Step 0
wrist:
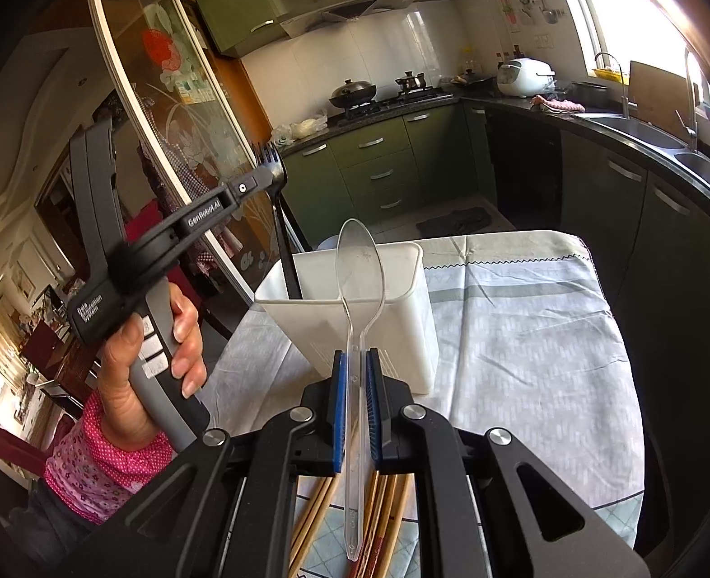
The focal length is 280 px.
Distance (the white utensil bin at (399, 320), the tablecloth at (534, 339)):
0.20 metres
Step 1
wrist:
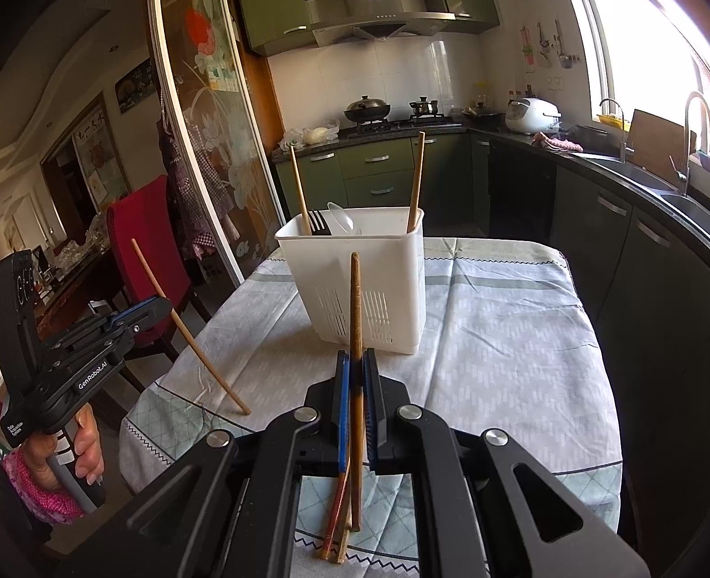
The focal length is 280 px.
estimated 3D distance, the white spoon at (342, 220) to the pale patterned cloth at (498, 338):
0.23 metres
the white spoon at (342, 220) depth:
0.30 metres
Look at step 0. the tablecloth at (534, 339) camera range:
0.27 metres
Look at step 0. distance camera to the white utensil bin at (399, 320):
0.19 metres
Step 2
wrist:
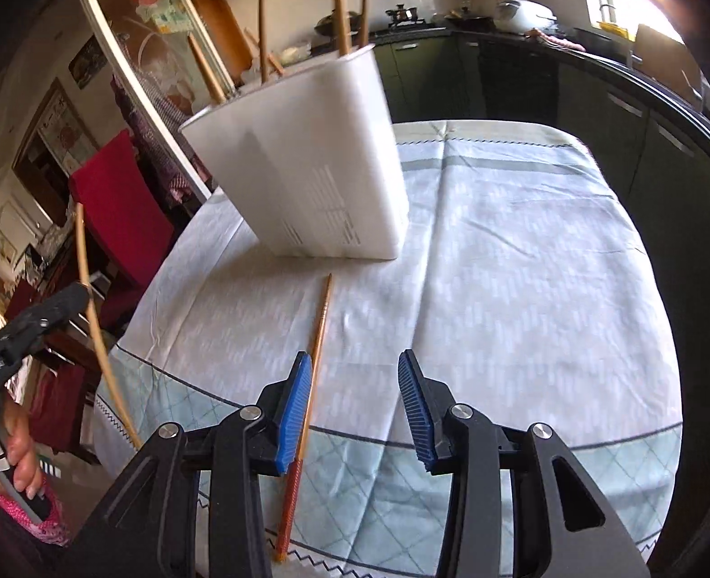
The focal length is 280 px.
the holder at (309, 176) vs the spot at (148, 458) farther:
the holder at (309, 176)
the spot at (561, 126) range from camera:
0.65 metres
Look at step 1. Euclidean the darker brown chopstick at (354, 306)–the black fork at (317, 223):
0.19 metres
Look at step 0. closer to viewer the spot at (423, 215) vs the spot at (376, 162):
the spot at (376, 162)
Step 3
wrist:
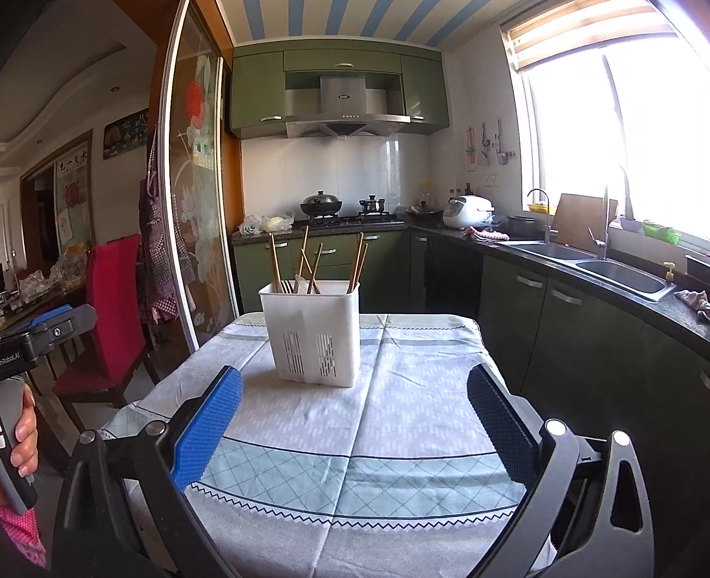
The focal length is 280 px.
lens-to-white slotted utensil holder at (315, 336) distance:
0.39 metres
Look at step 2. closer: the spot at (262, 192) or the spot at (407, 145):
the spot at (262, 192)
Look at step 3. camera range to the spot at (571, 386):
0.66 metres
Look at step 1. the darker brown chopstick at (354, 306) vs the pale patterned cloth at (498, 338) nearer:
the darker brown chopstick
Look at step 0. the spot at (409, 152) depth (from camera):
1.54 metres
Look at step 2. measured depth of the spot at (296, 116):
0.13 metres
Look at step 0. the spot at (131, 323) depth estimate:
0.11 metres
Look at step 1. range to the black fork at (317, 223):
0.31 metres
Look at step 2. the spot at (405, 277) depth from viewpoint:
0.21 metres
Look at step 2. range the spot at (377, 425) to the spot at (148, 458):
0.13 metres
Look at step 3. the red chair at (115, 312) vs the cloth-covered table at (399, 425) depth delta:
0.50 metres
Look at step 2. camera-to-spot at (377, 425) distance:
0.15 metres
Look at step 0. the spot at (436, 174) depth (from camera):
1.64 metres
